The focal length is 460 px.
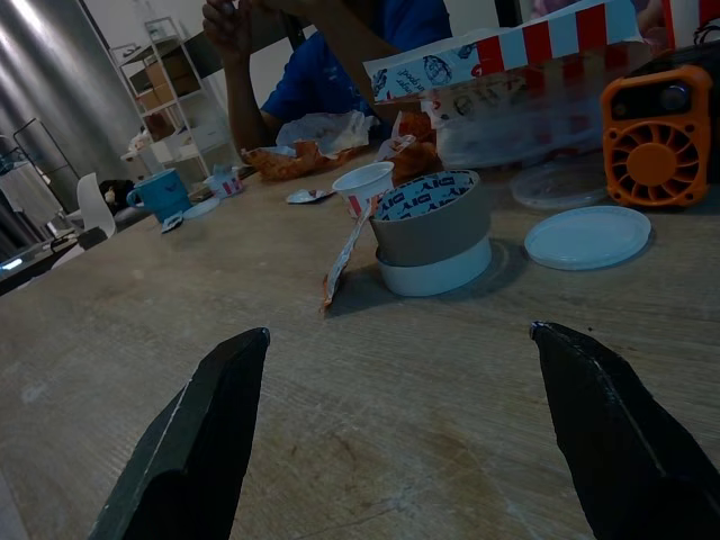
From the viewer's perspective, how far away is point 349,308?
32.0cm

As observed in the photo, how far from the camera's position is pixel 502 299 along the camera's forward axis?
264 millimetres

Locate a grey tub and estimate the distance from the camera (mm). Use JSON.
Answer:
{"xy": [432, 224], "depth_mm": 274}

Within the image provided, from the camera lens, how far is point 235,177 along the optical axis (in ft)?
2.743

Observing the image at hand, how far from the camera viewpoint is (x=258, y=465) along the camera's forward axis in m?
0.217

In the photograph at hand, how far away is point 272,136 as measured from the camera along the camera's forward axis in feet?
3.245

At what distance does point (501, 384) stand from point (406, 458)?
5.5 cm

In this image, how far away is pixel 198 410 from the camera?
7.5 cm

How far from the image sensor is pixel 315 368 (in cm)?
27.1

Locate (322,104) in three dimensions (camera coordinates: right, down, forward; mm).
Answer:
(-77, -357, 1005)

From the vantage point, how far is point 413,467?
185 millimetres

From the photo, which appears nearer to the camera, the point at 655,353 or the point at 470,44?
the point at 655,353

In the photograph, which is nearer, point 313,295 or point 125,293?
point 313,295

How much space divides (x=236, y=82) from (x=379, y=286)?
718mm

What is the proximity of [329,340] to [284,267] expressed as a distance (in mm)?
155

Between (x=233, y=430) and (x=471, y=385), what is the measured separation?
15.3 cm

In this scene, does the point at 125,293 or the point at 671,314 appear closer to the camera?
the point at 671,314

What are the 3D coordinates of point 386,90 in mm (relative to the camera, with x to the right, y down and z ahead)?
(24, -143, 372)
